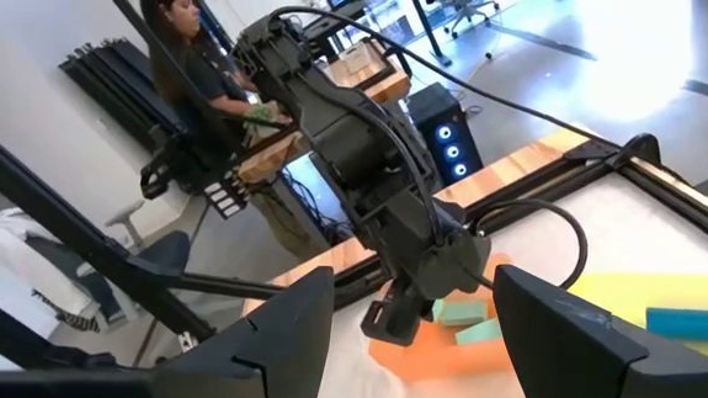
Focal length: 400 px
In image terms, to be aligned with the gripper, the orange bin @ (432, 359) must travel to the left.
Increasing the gripper's distance from the light teal block @ (484, 332) requires a lateral move to the left.
best vertical move in the frame to get away from the light teal block @ (484, 332): up
